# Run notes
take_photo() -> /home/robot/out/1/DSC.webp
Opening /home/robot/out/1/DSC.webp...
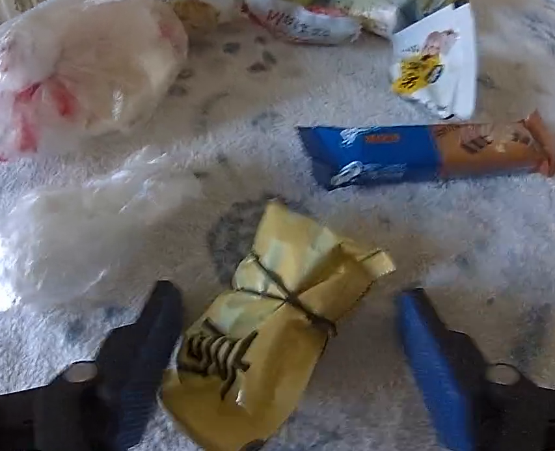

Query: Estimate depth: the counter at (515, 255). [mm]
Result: 141
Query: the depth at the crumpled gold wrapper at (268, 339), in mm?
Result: 98
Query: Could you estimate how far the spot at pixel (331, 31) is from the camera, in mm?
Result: 191
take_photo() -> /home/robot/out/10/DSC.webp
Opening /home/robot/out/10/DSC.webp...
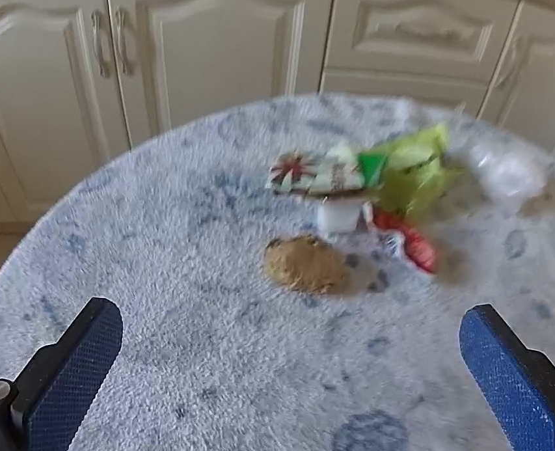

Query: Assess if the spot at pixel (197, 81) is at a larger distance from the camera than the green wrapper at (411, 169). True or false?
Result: true
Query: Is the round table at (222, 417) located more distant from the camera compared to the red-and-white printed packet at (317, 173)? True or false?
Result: false
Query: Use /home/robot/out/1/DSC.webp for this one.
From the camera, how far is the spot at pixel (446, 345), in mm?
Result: 89
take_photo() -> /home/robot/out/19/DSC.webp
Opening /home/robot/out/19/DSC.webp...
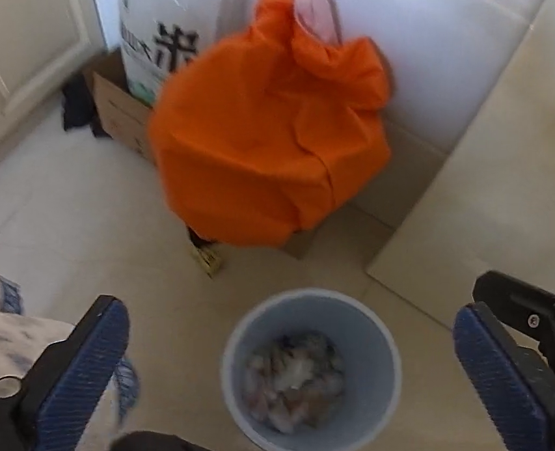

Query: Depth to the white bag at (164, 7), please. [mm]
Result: 535
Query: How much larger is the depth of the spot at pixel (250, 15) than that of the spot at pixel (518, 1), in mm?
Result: 247
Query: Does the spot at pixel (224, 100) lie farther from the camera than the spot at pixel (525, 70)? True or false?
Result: true
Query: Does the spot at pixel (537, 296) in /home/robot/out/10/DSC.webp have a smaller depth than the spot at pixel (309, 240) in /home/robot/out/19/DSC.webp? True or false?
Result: true
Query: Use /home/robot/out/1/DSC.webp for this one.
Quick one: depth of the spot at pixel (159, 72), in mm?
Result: 154
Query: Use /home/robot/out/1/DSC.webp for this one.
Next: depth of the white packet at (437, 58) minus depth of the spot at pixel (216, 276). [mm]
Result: 27
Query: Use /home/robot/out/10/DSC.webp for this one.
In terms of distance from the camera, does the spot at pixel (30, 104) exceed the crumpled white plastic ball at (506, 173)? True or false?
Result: true
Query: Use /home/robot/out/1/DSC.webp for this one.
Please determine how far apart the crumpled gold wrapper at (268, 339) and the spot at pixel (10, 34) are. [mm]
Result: 142
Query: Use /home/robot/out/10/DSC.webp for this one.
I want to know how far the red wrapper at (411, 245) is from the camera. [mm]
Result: 274
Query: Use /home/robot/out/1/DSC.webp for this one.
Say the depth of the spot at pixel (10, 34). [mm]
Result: 119
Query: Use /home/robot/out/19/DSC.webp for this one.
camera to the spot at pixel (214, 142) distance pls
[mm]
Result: 522
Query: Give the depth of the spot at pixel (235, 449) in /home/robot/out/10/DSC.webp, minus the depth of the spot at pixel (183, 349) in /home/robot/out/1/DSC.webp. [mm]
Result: 90
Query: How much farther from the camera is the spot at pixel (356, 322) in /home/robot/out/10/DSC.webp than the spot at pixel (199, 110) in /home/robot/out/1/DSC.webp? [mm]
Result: 72
